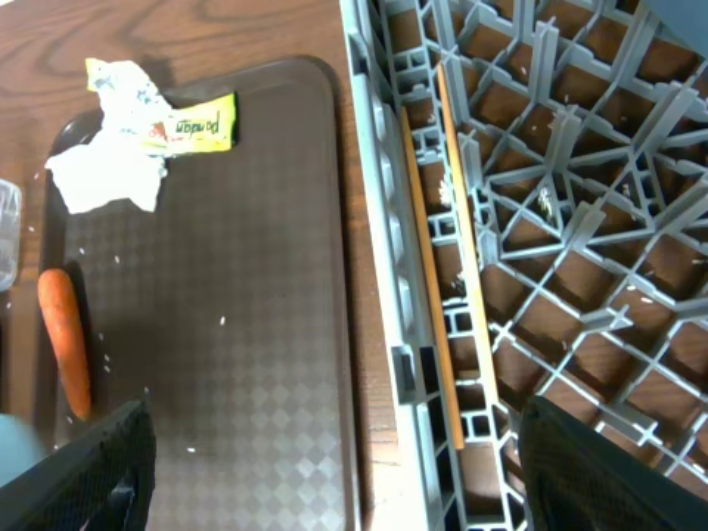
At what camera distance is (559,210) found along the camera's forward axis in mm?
314

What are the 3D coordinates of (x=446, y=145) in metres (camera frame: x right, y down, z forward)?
(0.066, -0.086, 0.344)

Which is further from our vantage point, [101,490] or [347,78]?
[347,78]

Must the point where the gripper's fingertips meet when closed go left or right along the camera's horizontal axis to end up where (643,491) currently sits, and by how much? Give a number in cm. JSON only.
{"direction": "right", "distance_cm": 4.1}

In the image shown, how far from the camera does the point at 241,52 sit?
43.0cm

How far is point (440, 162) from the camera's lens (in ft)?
1.151

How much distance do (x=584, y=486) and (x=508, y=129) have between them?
0.942 feet

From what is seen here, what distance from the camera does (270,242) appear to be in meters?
0.386

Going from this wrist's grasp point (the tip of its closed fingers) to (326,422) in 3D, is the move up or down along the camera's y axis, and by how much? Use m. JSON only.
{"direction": "down", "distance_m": 0.080}

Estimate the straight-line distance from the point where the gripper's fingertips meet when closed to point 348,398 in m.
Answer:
0.256

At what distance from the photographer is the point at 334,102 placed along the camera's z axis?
15.39 inches

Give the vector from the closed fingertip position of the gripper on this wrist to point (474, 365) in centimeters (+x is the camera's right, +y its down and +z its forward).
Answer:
(8.2, 3.1, 22.3)

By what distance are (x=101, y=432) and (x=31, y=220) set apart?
0.494 meters

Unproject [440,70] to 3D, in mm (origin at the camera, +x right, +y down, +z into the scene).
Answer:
(62, -140, 344)

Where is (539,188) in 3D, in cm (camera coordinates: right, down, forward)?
(12.1, -5.1, 31.7)

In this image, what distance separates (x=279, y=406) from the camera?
1.182 feet

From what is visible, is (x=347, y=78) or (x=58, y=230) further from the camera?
(x=58, y=230)

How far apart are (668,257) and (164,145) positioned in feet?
1.306

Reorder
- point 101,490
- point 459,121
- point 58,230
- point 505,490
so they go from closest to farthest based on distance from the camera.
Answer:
point 101,490 < point 505,490 < point 459,121 < point 58,230

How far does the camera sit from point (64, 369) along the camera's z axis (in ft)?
1.328

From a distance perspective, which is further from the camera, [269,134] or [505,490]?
[269,134]

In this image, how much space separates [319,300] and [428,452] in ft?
0.490

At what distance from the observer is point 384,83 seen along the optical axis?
335 millimetres

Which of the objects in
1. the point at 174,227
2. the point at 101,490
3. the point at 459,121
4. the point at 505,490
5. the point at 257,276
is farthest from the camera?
the point at 174,227

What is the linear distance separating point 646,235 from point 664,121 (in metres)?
0.071

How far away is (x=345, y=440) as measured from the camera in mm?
340
